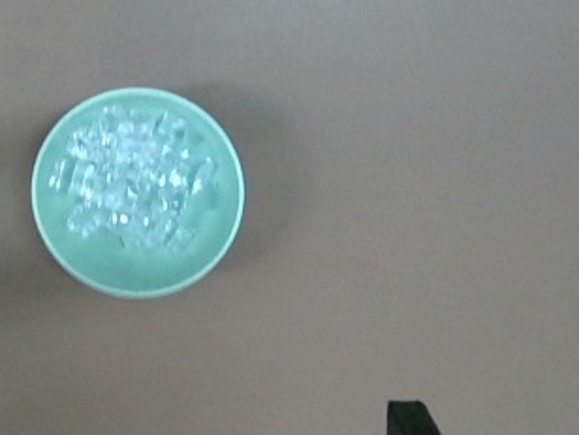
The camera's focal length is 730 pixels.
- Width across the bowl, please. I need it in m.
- 0.136 meters.
